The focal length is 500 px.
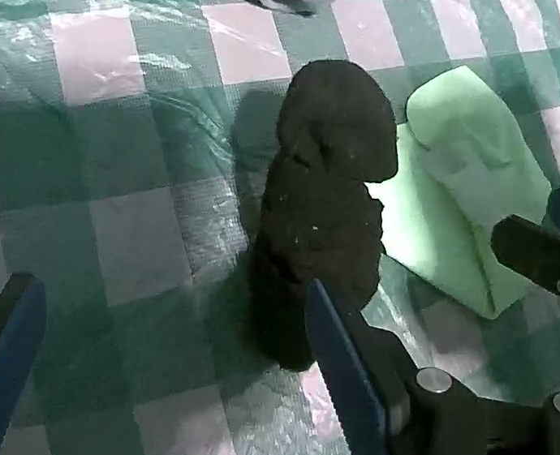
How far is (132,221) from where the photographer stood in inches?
6.18

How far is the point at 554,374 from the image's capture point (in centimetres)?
22.0

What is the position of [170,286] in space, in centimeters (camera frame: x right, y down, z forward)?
(-3.5, 2.0, 16.0)

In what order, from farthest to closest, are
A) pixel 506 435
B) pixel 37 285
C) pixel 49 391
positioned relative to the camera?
pixel 49 391
pixel 37 285
pixel 506 435

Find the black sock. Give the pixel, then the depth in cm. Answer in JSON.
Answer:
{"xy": [326, 204], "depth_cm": 14.1}

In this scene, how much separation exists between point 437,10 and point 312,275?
15.9cm

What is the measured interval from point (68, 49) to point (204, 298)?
0.321 ft

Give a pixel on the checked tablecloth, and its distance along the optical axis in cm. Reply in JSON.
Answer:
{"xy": [93, 108], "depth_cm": 15.5}

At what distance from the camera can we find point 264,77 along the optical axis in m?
0.18

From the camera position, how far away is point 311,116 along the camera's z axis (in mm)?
133

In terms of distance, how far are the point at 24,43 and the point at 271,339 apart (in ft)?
0.43

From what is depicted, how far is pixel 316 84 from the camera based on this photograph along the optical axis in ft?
0.44

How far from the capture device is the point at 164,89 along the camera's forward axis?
167 mm

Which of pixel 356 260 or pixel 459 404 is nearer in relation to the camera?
pixel 459 404

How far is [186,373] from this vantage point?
0.16m

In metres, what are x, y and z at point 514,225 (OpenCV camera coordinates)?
(0.085, 0.002, 0.166)

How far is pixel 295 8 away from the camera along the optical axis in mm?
189

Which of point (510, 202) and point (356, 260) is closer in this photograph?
point (356, 260)

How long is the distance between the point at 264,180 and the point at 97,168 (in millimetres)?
59
